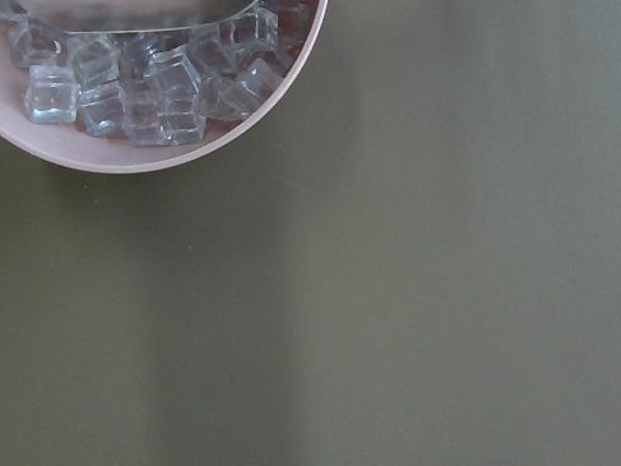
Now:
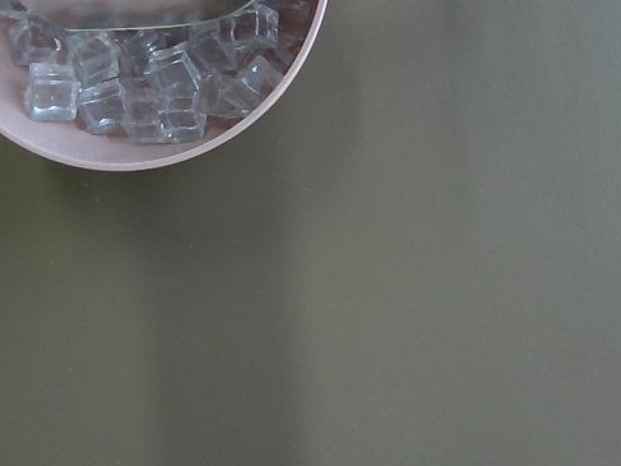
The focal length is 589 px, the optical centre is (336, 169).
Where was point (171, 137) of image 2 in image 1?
[170, 139]
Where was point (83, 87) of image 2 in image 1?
[83, 89]
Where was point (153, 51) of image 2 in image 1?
[153, 54]
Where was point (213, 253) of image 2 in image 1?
[212, 255]
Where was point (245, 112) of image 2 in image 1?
[245, 115]
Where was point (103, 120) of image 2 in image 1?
[103, 122]
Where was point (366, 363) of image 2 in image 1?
[365, 365]
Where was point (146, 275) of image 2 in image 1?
[145, 277]
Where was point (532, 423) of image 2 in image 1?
[530, 425]
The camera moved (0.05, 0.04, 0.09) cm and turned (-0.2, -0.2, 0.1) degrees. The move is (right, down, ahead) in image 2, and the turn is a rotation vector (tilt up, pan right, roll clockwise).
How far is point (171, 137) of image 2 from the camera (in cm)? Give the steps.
Match in image 1: (170, 139)
Lens distortion: small
With the camera's turn undone = (170, 139) rotated by (0.2, 0.2, -0.1) degrees = (172, 137)
Shift in x = 172 − 171 = 1 px, too small to triangulate
Depth ≈ 32.1 cm
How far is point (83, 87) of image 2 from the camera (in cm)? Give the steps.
Match in image 1: (83, 89)
Lens distortion: small
With the camera's turn undone = (83, 89) rotated by (0.2, 0.2, -0.1) degrees = (85, 87)
Shift in x = 85 − 83 = 2 px, too small to triangulate
Depth ≈ 31.7 cm
